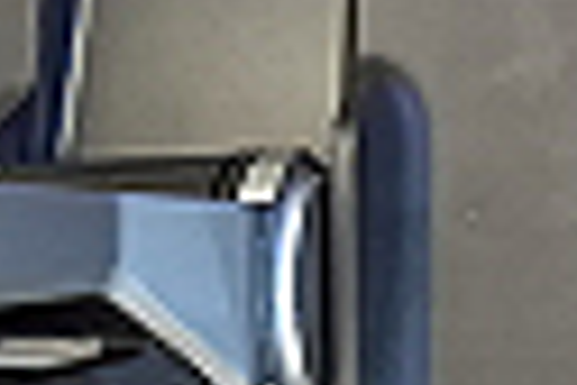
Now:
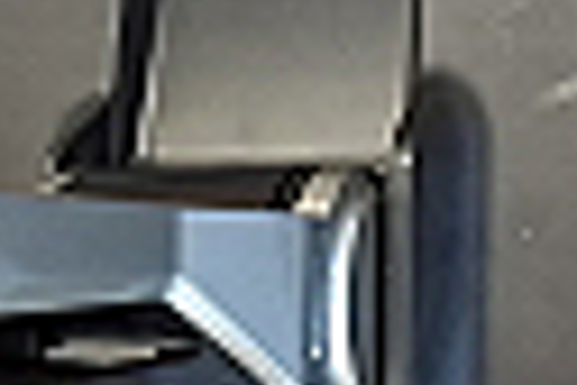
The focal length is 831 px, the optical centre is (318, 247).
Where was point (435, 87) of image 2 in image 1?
[372, 70]
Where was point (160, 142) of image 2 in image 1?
[87, 133]
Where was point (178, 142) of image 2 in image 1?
[107, 133]
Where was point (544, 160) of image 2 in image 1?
[487, 143]
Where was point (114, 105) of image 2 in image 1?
[36, 96]
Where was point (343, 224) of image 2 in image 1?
[287, 213]
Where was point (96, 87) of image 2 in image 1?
[16, 78]
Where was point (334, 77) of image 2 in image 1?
[267, 64]
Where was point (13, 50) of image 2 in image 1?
out of view
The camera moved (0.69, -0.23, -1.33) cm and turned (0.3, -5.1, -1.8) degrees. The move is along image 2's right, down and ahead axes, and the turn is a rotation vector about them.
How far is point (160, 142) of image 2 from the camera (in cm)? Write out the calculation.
In image 1: (87, 133)
Lens distortion: small
Corrected for the turn = (87, 133) rotated by (-0.3, 5.1, 1.8) degrees = (169, 134)
Shift in x = 169 − 160 = 9 px, too small to triangulate
Estimated depth ≈ 51.8 cm
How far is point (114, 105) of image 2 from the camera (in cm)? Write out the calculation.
In image 1: (36, 96)
Lens distortion: small
Corrected for the turn = (36, 96) rotated by (-0.3, 5.1, 1.8) degrees = (121, 97)
Shift in y = 97 − 105 = -8 px, too small to triangulate
Estimated depth ≈ 50.5 cm
